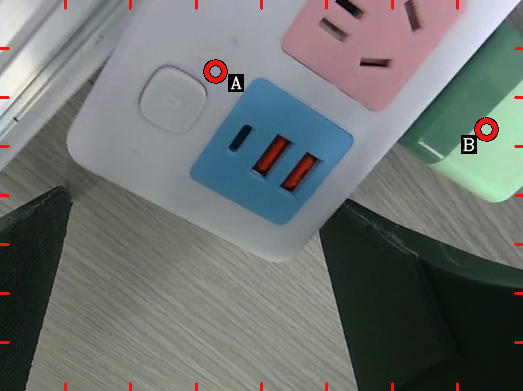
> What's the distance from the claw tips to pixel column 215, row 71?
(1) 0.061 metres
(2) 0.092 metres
1
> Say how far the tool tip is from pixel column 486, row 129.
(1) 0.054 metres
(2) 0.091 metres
2
